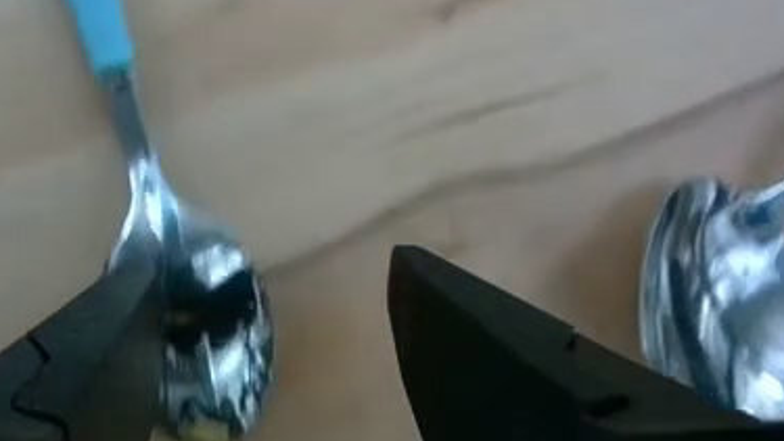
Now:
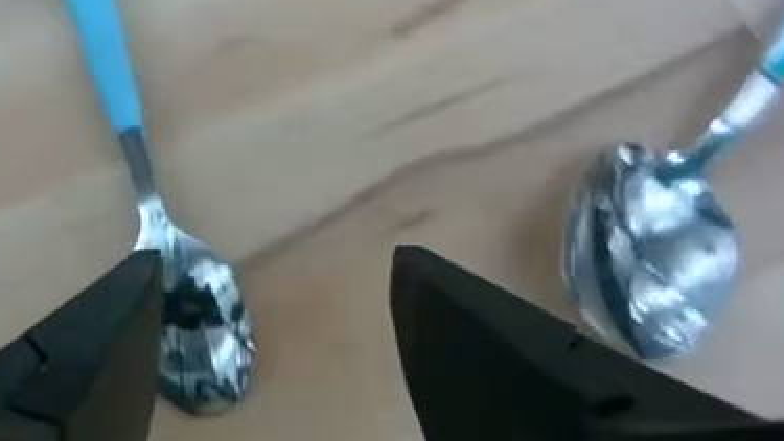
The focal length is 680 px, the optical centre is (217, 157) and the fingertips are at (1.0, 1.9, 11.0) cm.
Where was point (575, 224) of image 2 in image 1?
[654, 278]
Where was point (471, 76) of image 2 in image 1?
[523, 78]
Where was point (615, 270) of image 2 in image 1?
[703, 343]
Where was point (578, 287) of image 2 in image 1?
[664, 357]
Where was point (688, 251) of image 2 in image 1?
[776, 325]
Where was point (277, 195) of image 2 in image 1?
[283, 202]
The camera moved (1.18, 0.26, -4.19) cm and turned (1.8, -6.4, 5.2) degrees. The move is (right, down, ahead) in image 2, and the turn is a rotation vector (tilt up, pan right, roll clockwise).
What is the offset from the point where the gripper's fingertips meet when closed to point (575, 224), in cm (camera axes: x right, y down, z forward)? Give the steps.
In image 1: (654, 278)
Lens distortion: small
With the camera's turn undone = (654, 278) rotated by (-1.8, 6.4, -5.2) degrees = (784, 264)
Parallax in x = 784 − 575 = 209 px
Pixels from centre = 784 − 217 = 567 px
Depth = (focal length × move right − pixels from centre × move ahead) / parallax = (680 × 1.18 − 567 × (-4.19)) / 209 = (802.4 − (-2375.73)) / 209 = 3178.13 / 209 = 15.2 cm
Right of the camera = (x − centre x) × depth / focal length = (575 − 217) × 15.2 / 680 = 8.0 cm
Down from the camera = (y − centre y) × depth / focal length = (224 − 157) × 15.2 / 680 = 1.5 cm
From the fingertips = (right, down, depth) − fingertips = (8.0, 1.5, 15.2) − (1.0, 1.9, 11.0) = (7.0, -0.4, 4.2) cm
Between the fingers? no
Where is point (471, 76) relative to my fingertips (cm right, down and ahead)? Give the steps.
In image 1: (523, 78)
Lens distortion: small
With the camera's turn undone = (523, 78) rotated by (-1.8, 6.4, -5.2) degrees = (610, 63)
Parallax in x = 610 − 471 = 139 px
Pixels from centre = 610 − 217 = 393 px
Depth = (focal length × move right − pixels from centre × move ahead) / parallax = (680 × 1.18 − 393 × (-4.19)) / 139 = (802.4 − (-1646.67)) / 139 = 2449.07 / 139 = 17.6 cm
Right of the camera = (x − centre x) × depth / focal length = (471 − 217) × 17.6 / 680 = 6.6 cm
Down from the camera = (y − centre y) × depth / focal length = (76 − 157) × 17.6 / 680 = -2.1 cm
From the fingertips = (right, down, depth) − fingertips = (6.6, -2.1, 17.6) − (1.0, 1.9, 11.0) = (5.6, -4.0, 6.6) cm
Between the fingers? no
